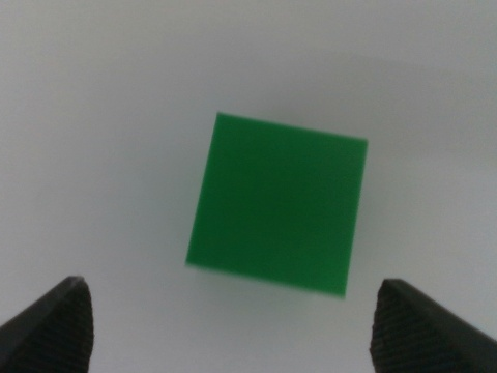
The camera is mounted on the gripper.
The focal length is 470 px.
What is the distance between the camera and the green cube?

15.7 centimetres

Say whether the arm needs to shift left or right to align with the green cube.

right

